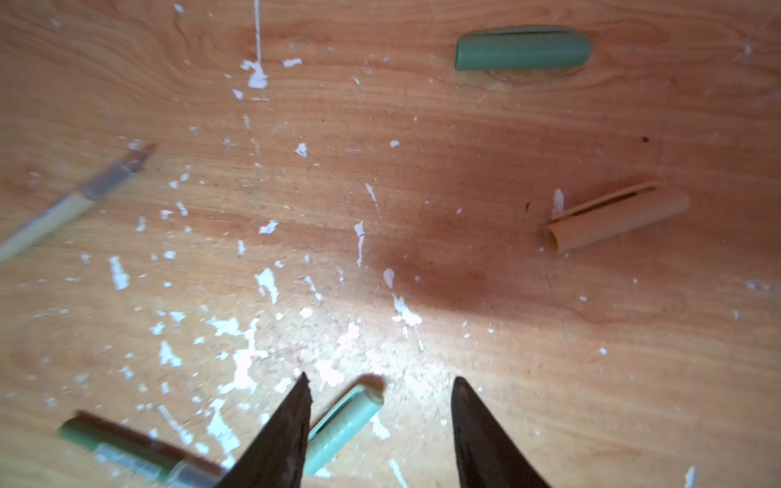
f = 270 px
The dark green cap located at (x=522, y=49) or the light green cap located at (x=343, y=426): which is farther from the fingertips of the gripper?
The dark green cap.

Should the robot shift its gripper right or left to make more space between the gripper and the tan cap located at (x=616, y=218)?
Left.

In the frame, which way do you look from the tan cap located at (x=616, y=218) to find the dark green cap located at (x=522, y=49): down or up?
Up.

